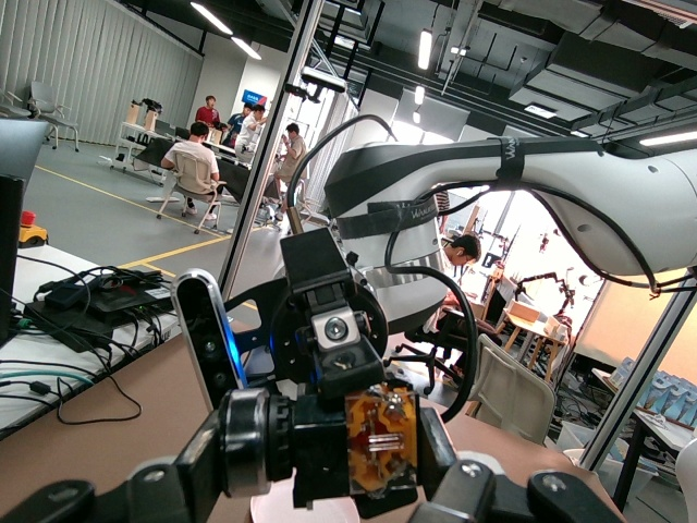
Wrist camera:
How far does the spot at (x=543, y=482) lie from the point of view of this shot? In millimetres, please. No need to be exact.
103
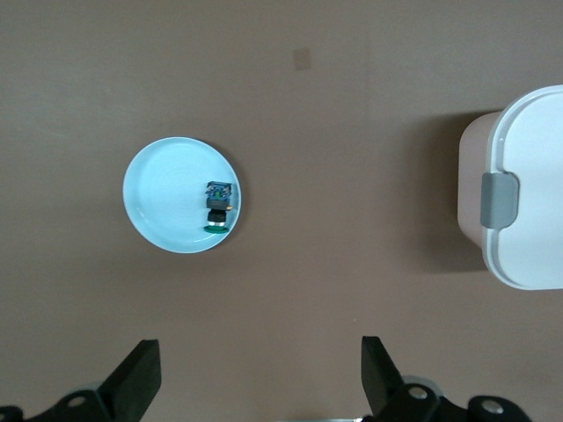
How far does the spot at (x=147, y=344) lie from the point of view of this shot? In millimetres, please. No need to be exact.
143
